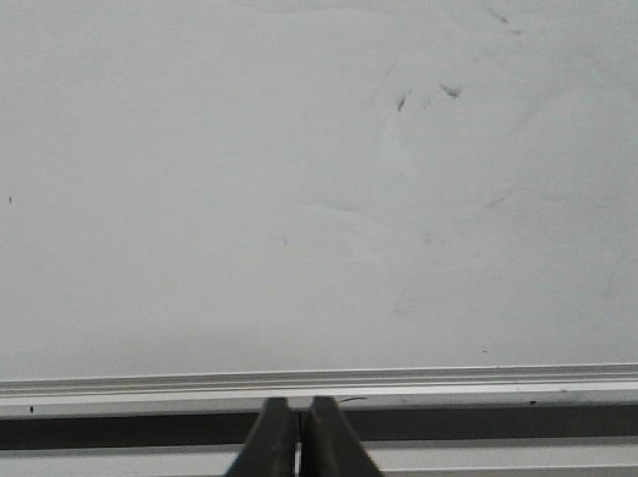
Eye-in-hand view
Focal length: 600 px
Give the distance from the end effector fingertips to the ledge seen at (457, 382). 6.0 inches
How far away along the pointing direction is the whiteboard seen at (213, 185) from the gripper fingertips? 4.6 inches
Which way is the whiteboard seen at (213, 185) from the gripper, left or right? left
Need the vertical delta between the gripper's pointing axis and the whiteboard seen at (213, 185) in end-effector coordinates. up: 0.9 inches
